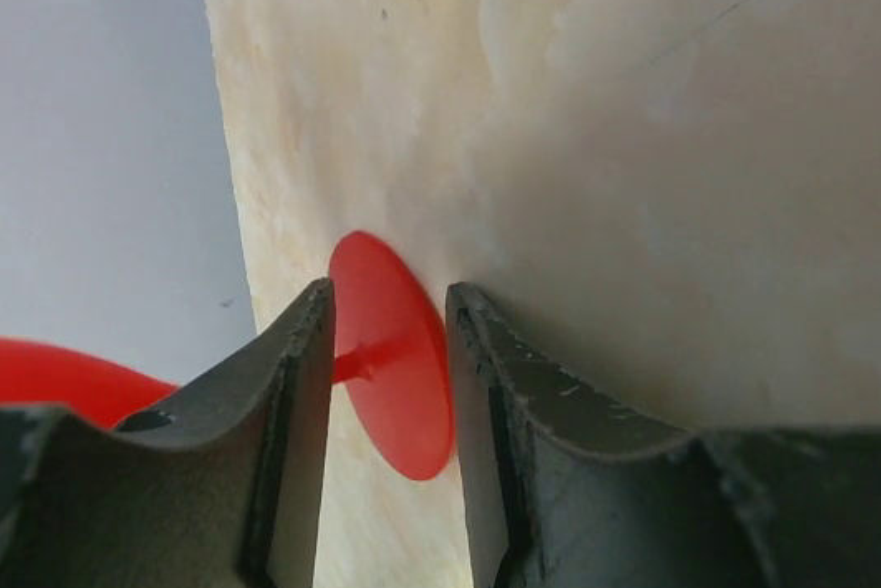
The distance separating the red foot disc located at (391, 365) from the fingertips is 5 centimeters.
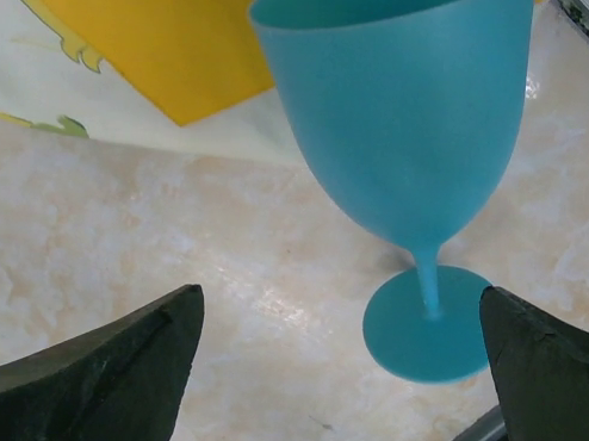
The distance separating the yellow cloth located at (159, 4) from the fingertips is 13 centimeters.
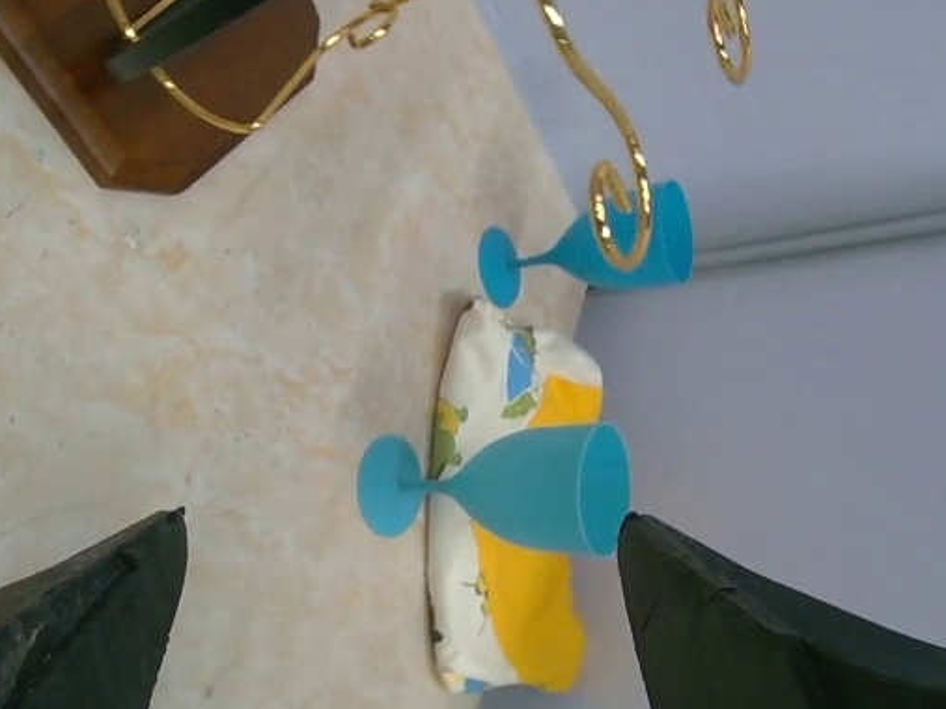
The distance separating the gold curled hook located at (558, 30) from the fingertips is 15 centimeters.
